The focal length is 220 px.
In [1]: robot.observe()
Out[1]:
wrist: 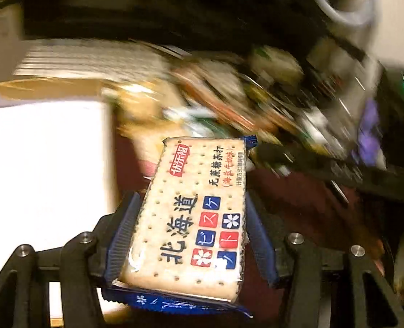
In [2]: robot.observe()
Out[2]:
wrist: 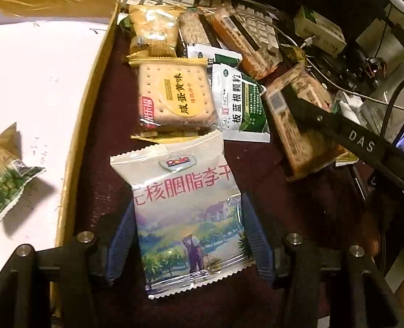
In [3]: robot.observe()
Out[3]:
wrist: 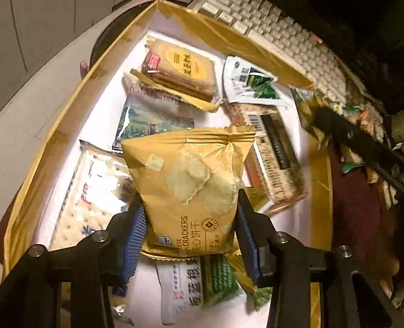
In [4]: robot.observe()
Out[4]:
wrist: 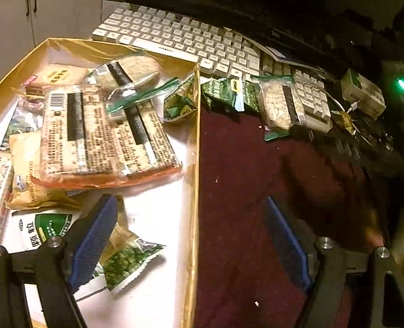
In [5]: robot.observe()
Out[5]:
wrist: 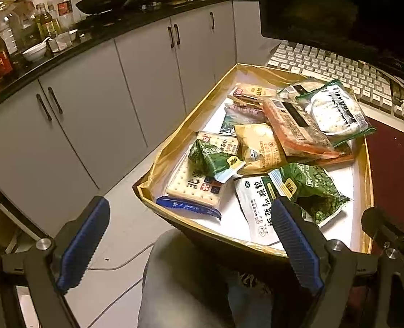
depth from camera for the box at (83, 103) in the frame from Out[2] Depth: 12.2 cm.
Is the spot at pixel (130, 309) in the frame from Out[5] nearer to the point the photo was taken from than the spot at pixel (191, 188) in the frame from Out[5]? no
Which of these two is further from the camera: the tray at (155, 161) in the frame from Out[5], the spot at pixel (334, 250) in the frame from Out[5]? the tray at (155, 161) in the frame from Out[5]
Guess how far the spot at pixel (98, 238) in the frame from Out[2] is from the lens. About 8.2 cm from the camera.
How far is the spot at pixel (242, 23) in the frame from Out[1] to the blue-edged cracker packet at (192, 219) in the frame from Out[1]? approx 44.0 cm
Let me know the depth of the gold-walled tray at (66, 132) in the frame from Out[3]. It's 13.6 cm away.
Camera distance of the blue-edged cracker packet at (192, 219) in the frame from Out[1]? About 10.1 cm.
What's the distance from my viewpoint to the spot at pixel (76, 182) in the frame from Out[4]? I'd estimate 12.5 cm.
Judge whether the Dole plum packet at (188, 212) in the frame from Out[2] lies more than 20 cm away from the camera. no
